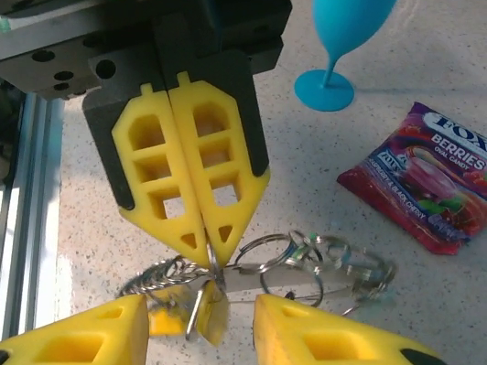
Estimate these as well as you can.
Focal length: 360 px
From the wrist camera's view, toward which side should the blue goblet near column 350, row 12 be moved to get in line with the gripper?
a. right b. left
b
How must the snack packet near column 432, row 177 translate in the camera frame (left/right, up/down, forward/back) to arrive where the blue goblet near column 350, row 12 is?
a. 9.0cm to the right, 15.4cm up, 1.9cm back b. 9.0cm to the left, 15.4cm up, 1.9cm back c. 9.0cm to the right, 15.4cm down, 1.9cm back d. 9.0cm to the left, 15.4cm down, 1.9cm back
b
